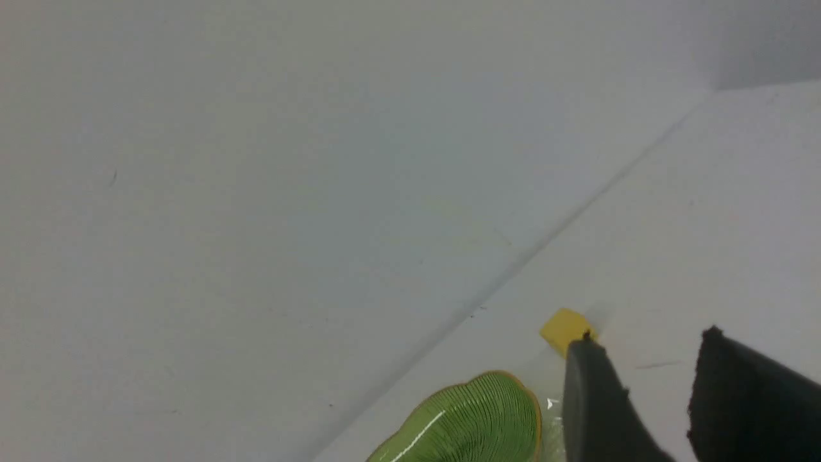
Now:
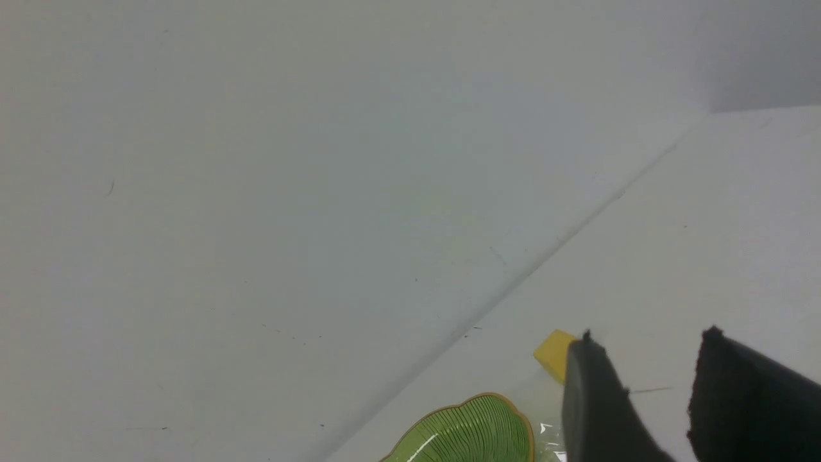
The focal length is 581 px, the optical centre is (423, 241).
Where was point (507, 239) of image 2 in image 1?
[512, 218]
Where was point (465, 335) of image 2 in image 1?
[472, 314]
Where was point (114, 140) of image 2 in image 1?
[118, 124]
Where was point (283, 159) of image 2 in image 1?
[287, 141]
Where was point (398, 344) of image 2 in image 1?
[405, 324]
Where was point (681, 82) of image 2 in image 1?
[687, 56]
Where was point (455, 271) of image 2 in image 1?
[460, 250]
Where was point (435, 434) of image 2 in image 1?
[442, 411]
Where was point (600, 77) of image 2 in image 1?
[605, 53]
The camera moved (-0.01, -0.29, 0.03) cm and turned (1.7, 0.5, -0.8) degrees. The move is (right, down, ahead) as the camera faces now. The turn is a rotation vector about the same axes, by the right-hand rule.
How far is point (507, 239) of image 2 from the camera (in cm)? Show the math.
In image 1: (512, 218)
Lens distortion: small
With the camera's turn undone = (512, 218) rotated by (-1.7, -0.5, 0.8) degrees = (507, 236)
Parallax in y = 236 - 239 = -3 px, too small to triangulate
Depth by eye ≈ 80.5 cm
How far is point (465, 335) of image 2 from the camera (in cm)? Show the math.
In image 1: (472, 314)
Lens distortion: small
With the camera's turn undone = (472, 314) rotated by (-1.7, -0.5, 0.8) degrees = (466, 332)
Parallax in y = 332 - 335 = -3 px, too small to triangulate
Depth by eye ≈ 80.1 cm
